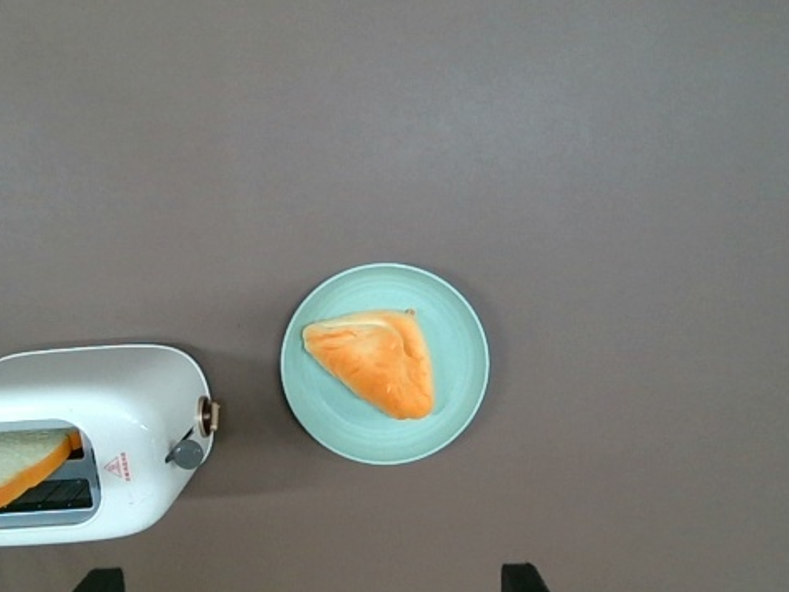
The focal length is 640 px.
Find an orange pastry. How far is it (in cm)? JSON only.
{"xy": [377, 362], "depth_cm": 58.9}
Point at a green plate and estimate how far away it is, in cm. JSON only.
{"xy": [459, 417], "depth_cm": 62.9}
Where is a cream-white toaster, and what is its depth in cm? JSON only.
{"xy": [71, 399], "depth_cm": 48.6}
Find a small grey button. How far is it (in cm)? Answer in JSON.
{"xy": [184, 453], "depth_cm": 50.7}
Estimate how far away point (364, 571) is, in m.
0.689
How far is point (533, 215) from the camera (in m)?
0.605
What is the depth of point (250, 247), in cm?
61.7
